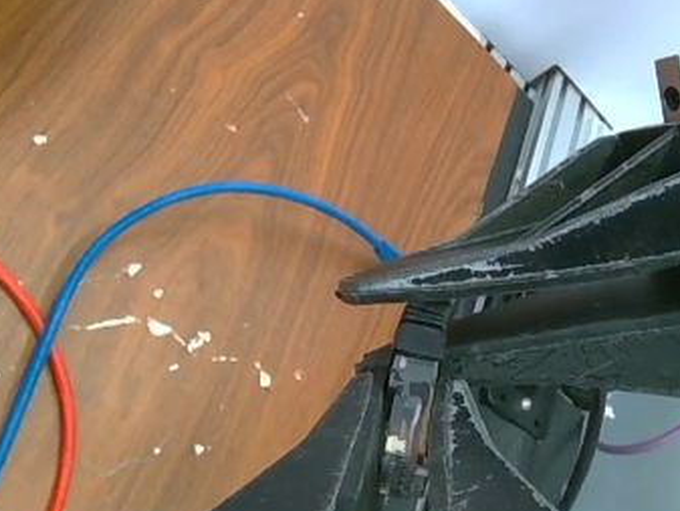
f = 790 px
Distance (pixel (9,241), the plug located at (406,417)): 348 mm
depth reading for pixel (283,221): 525 mm
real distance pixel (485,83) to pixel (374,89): 149 mm
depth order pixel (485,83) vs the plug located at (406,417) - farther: pixel (485,83)
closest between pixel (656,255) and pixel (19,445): pixel (656,255)
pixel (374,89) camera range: 623 mm
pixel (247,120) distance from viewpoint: 535 mm
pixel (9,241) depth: 416 mm
